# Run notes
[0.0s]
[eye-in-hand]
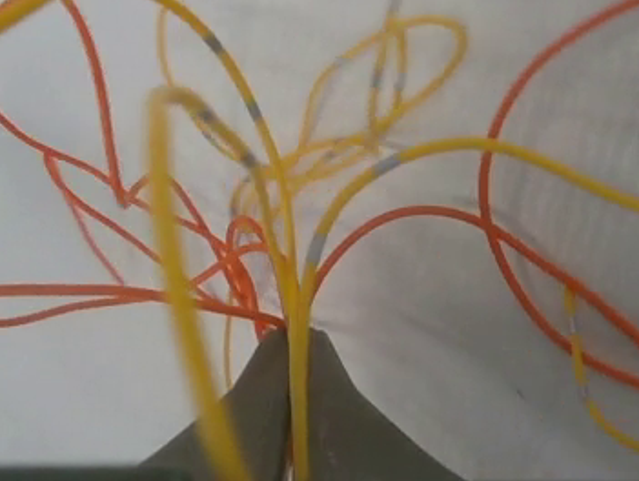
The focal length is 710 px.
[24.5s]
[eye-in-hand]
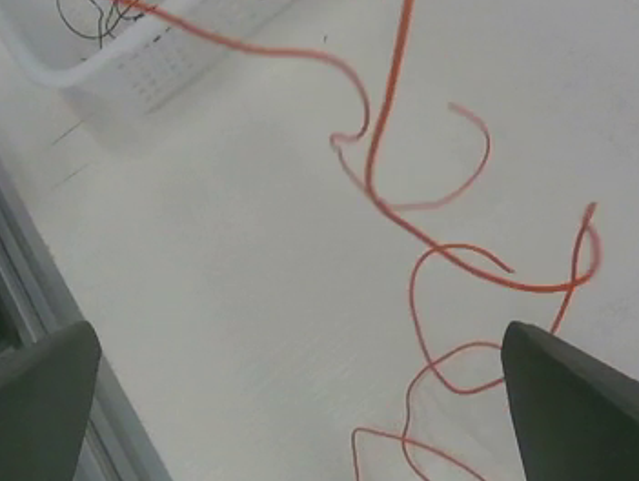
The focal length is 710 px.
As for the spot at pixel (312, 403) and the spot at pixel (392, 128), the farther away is the spot at pixel (392, 128).
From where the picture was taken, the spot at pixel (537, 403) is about 0.132 m away.
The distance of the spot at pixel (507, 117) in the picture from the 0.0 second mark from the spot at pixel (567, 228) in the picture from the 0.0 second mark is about 0.026 m.
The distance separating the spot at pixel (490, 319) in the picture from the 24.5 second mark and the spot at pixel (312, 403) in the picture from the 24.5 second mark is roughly 0.123 m.
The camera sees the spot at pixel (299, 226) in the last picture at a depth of 0.501 m.
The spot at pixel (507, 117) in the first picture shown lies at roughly 0.147 m from the camera.
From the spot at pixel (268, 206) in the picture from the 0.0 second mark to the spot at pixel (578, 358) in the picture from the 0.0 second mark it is 0.093 m.
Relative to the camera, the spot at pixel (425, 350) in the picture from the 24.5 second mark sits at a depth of 0.442 m.
